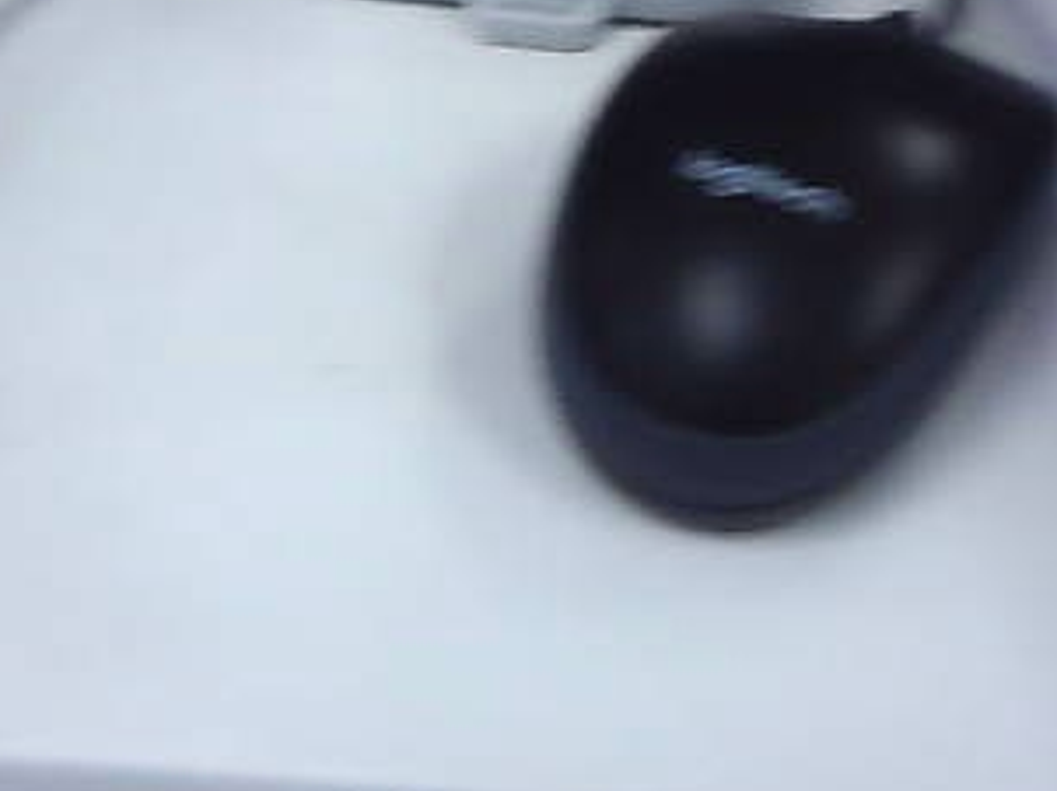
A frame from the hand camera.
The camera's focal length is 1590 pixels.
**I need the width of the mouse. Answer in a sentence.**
The mouse has a width of 5.9 centimetres.

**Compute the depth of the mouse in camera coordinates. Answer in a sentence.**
From the lens, the mouse is about 19.8 centimetres away.

